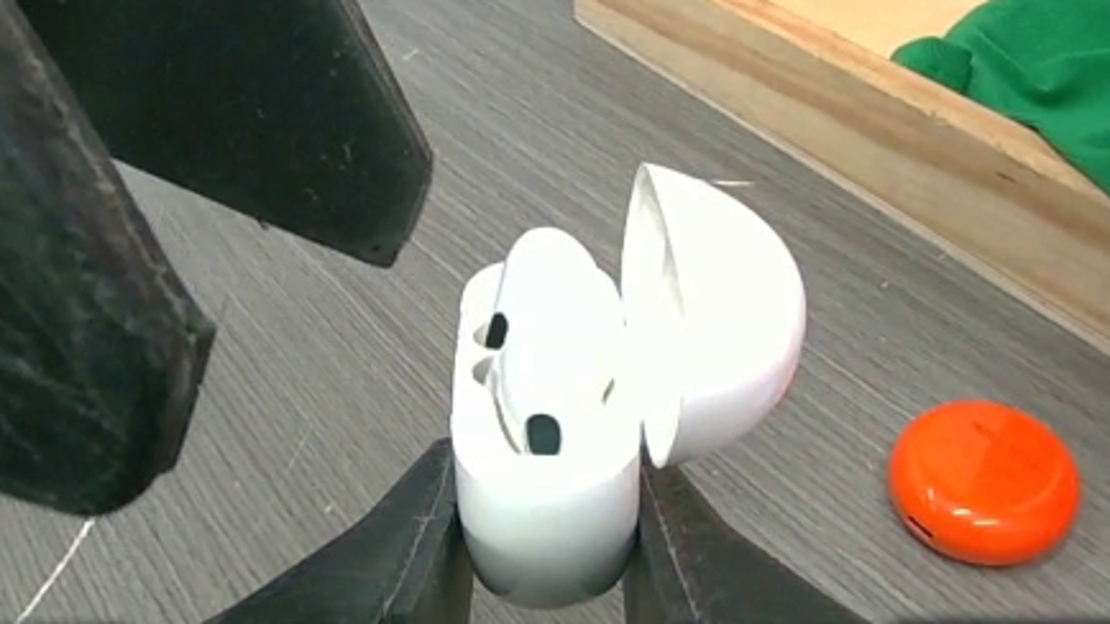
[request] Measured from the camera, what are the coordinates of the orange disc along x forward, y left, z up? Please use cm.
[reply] (26.6, -11.3, -3.7)
